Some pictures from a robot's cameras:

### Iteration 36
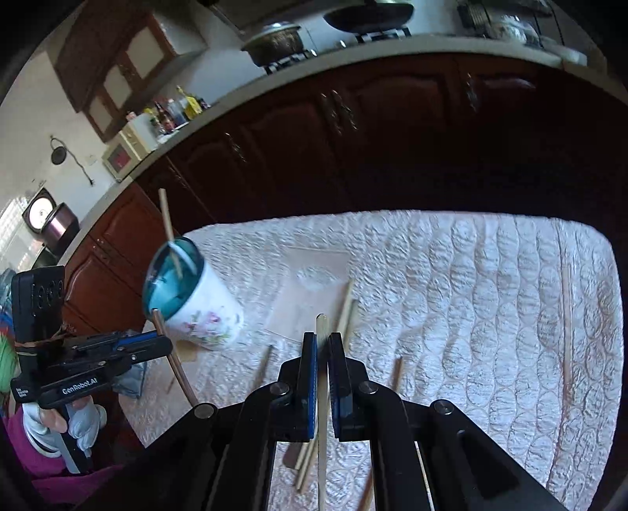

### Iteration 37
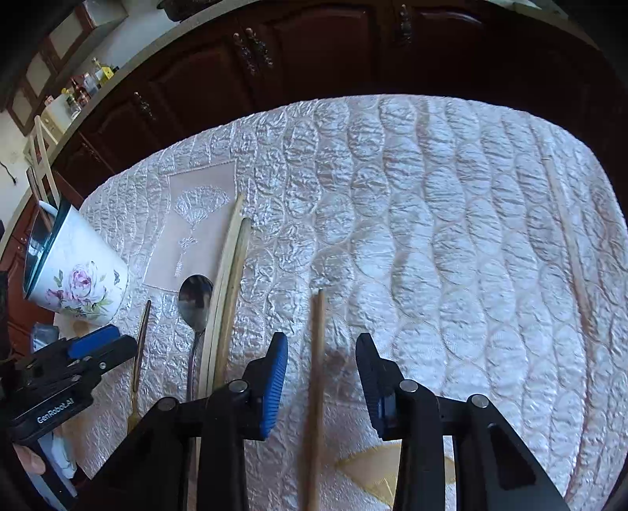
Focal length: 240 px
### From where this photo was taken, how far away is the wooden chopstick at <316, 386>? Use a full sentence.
The estimated depth of the wooden chopstick at <316, 386> from the camera is 13.1 cm.

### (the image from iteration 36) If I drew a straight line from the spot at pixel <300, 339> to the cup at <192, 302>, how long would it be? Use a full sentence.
The straight-line distance between the spot at pixel <300, 339> and the cup at <192, 302> is 14.2 cm.

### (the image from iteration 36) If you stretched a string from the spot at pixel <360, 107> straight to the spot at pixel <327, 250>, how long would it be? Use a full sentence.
The distance of the spot at pixel <360, 107> from the spot at pixel <327, 250> is about 56.1 cm.

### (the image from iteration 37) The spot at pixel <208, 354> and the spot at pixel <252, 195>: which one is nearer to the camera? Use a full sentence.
Between the spot at pixel <208, 354> and the spot at pixel <252, 195>, the one closer to the camera is the spot at pixel <208, 354>.

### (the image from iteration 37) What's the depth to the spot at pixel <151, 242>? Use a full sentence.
Looking through the camera, the spot at pixel <151, 242> is about 22.8 cm away.

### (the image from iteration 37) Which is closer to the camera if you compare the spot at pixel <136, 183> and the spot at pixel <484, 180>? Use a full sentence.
The spot at pixel <136, 183> and the spot at pixel <484, 180> differ in depth, and the closer of them is the spot at pixel <484, 180>.

